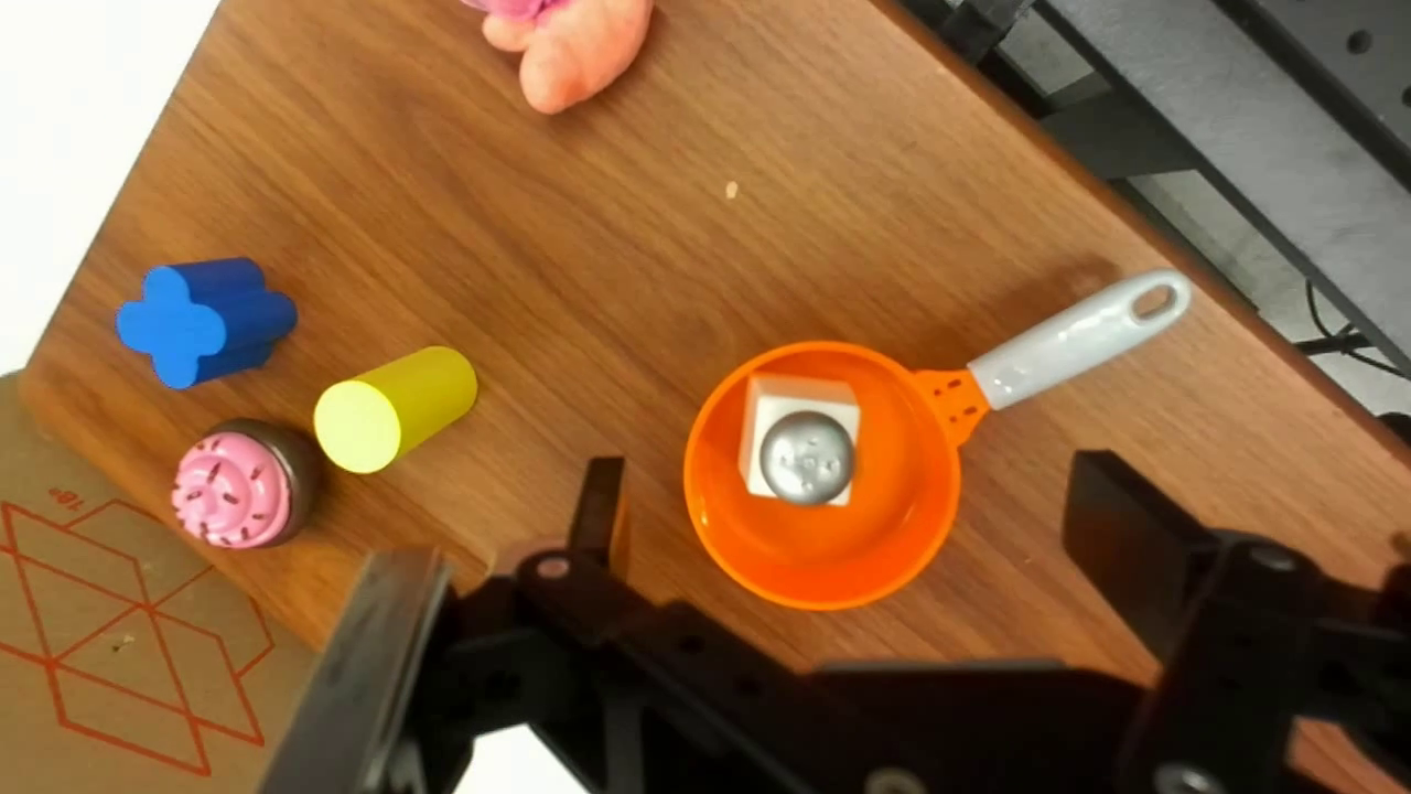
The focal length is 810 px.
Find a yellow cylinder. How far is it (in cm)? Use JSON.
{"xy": [379, 411], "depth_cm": 25.9}
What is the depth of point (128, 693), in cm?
32.5
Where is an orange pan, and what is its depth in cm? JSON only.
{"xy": [825, 558], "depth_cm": 29.1}
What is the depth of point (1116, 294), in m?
0.238
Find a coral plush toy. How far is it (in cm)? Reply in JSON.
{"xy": [580, 36], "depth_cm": 24.4}
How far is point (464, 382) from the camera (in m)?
0.304
